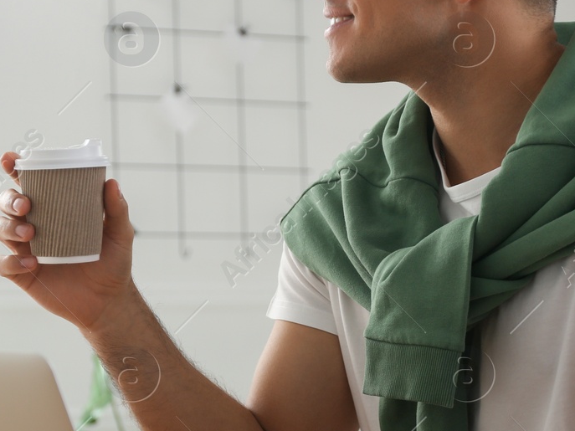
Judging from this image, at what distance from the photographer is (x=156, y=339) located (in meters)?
1.42

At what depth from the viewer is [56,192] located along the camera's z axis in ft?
3.64

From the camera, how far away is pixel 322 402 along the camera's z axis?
1.53m

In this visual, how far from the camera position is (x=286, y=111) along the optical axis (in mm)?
3045

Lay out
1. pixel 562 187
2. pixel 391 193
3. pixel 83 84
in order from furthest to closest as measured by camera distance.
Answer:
pixel 83 84, pixel 391 193, pixel 562 187

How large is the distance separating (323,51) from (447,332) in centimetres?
189

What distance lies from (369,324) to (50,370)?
2.24 feet

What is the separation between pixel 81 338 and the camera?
2.85 m

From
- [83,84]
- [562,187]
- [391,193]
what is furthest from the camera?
[83,84]

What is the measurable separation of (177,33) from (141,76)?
154 mm

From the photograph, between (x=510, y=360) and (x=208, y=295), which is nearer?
(x=510, y=360)

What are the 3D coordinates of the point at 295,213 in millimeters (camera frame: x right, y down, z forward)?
(12, -3, 1632)

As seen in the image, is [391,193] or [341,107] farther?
[341,107]

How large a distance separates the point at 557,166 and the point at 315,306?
43cm

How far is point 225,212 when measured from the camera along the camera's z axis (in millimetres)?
2971

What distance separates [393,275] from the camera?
134 centimetres

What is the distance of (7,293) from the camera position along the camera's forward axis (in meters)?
2.80

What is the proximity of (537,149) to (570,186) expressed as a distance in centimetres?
7

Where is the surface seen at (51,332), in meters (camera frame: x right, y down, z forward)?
(-0.60, 0.30, 2.84)

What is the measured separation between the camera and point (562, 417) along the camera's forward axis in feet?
4.24

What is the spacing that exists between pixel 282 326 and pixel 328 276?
0.40 feet

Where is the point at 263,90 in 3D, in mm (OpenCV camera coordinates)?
(-66, -341, 3020)

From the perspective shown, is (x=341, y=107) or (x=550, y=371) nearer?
(x=550, y=371)
